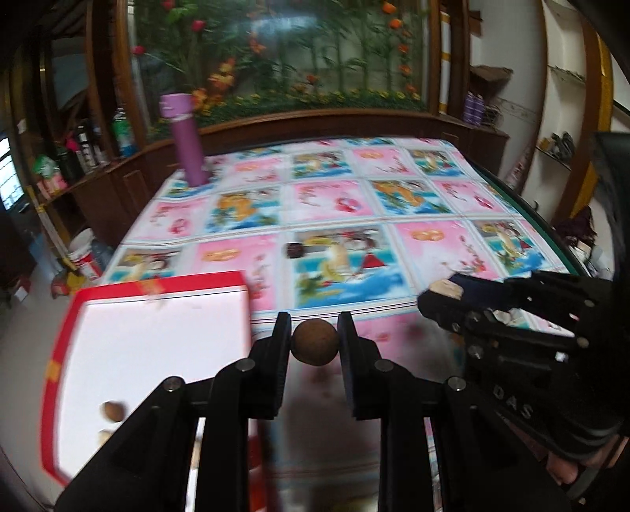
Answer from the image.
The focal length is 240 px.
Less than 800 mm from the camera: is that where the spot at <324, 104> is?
No
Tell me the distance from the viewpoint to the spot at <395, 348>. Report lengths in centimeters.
The distance between the lens and the spot at <395, 348> is 20.4 cm.
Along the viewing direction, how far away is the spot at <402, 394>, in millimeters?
The camera is separated from the spot at <402, 394> by 63 mm.
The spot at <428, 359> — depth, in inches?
The z-distance from the camera to the spot at <428, 359> is 7.5 in.
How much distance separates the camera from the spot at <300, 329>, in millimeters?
Measured from the camera, the spot at <300, 329> is 105 mm away.
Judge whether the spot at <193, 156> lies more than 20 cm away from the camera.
Yes
